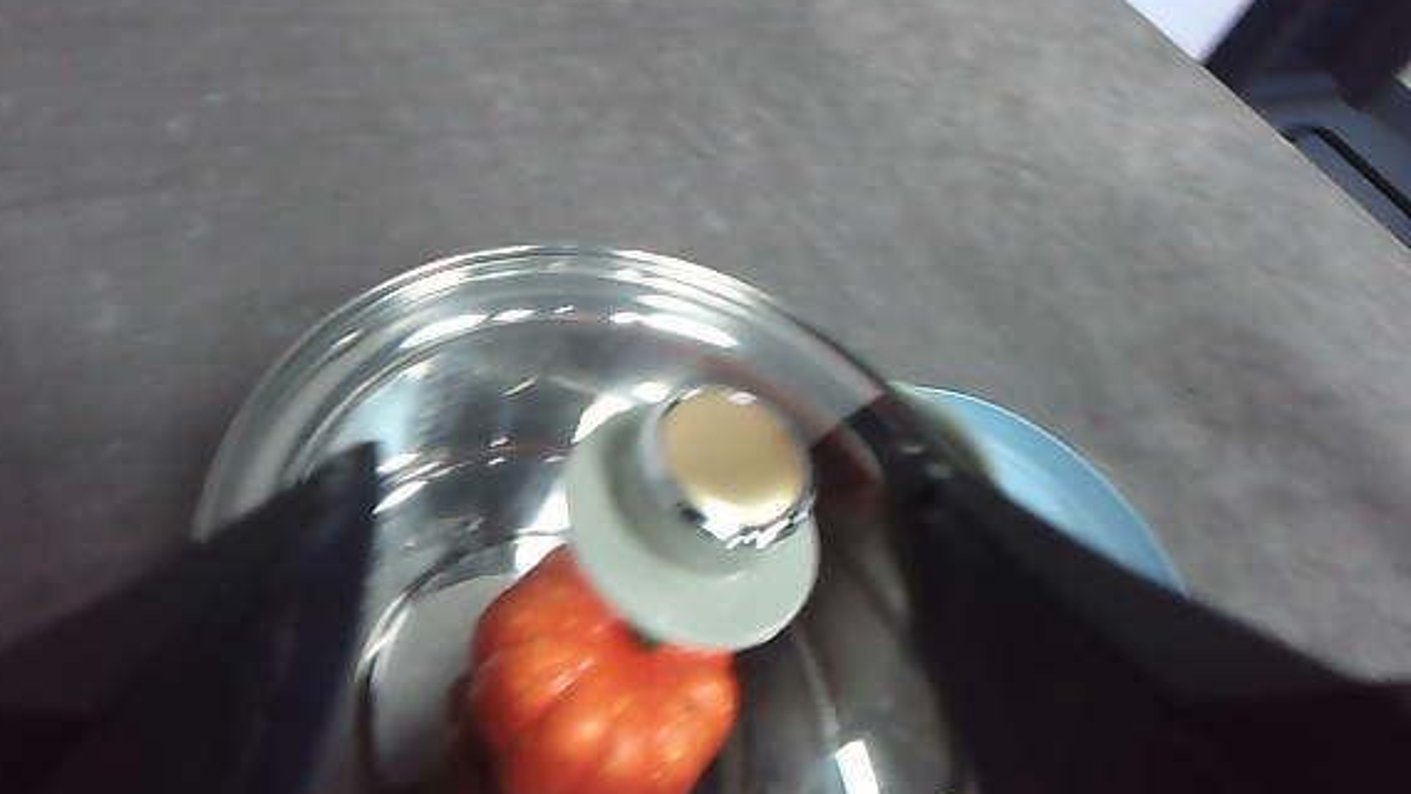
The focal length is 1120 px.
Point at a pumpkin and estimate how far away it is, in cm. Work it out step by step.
Location: (596, 715)
Edge pixels: (477, 640), (697, 780)
Size in the image = √((697 − 477)² + (780 − 640)²) = 261 px
Physical size ≈ 7.4 cm
Depth = focal length × physical size ÷ size in the image = 1120 × 7.4 ÷ 261 = 31.8 cm
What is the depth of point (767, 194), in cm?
68.1
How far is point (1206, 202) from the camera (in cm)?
84.1
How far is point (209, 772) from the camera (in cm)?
8.9
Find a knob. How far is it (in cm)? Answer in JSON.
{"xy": [698, 519], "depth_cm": 25.8}
